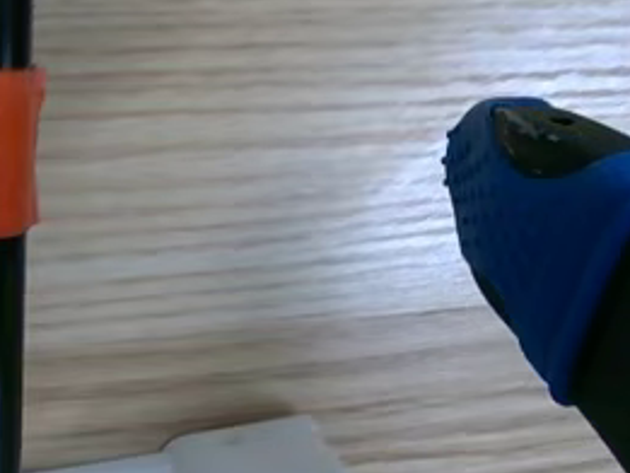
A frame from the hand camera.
What's the depth of pixel x=230, y=1 in this frame (centimeters)? Round it. Number only. 15
which of pixel x=39, y=95 and pixel x=114, y=194 does the camera see from farther away pixel x=114, y=194
Camera distance of pixel x=162, y=445 (centimeters)? Round it. Number only. 17
Along the viewing direction, how far away is pixel x=578, y=56 (centimeters)? Round it. Number only. 19
Tell me the distance from the camera to pixel x=66, y=47. Report lengths in centimeters. Round it. Number only. 14
Tell me the distance from the viewpoint to pixel x=44, y=411. Report lengths in centimeters. Round it. Number only. 16
how far is it pixel x=230, y=1 to pixel x=162, y=445
Report lengths in centimeters. Round it. Number only. 8
